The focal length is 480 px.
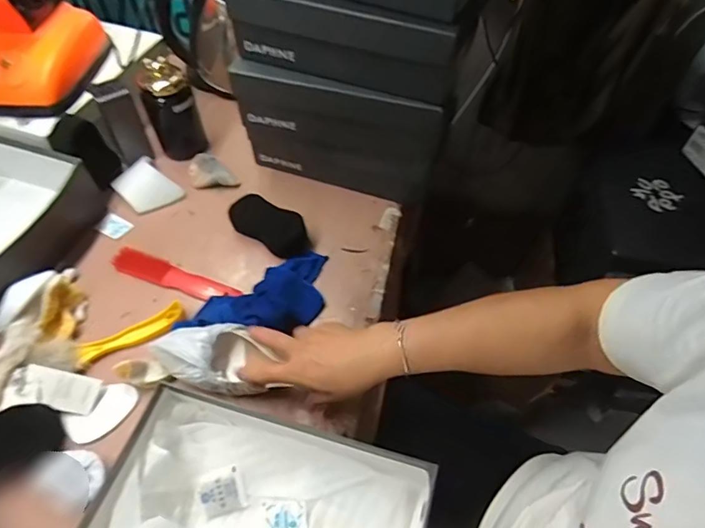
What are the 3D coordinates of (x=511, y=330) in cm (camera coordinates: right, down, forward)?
(14.5, 6.0, 43.4)

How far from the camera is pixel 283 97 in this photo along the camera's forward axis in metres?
0.670

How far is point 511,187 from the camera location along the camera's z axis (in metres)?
1.057

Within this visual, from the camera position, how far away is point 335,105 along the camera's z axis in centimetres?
66.1

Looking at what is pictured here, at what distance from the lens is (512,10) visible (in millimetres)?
729

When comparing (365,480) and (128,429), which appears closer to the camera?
(365,480)

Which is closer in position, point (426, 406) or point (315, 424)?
point (315, 424)

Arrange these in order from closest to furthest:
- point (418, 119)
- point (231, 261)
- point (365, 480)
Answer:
point (365, 480)
point (418, 119)
point (231, 261)

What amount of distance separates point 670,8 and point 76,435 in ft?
3.388

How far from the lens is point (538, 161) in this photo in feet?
3.273

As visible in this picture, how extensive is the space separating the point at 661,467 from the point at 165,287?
0.599 m

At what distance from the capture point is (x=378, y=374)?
18.22 inches

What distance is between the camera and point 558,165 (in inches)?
39.21

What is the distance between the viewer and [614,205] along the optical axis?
0.794 m

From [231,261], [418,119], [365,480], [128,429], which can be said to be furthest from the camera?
[231,261]

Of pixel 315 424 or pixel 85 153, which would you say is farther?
pixel 85 153

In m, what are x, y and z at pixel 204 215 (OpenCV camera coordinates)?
(-0.230, -0.075, 0.756)

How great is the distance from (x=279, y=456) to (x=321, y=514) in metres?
0.073

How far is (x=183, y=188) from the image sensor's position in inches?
30.30

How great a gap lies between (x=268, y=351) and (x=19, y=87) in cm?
53.0

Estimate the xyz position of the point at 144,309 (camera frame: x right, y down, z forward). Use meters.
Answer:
(-0.281, 0.062, 0.661)

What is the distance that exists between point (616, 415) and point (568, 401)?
69 mm

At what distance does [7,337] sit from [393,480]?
47.8 centimetres
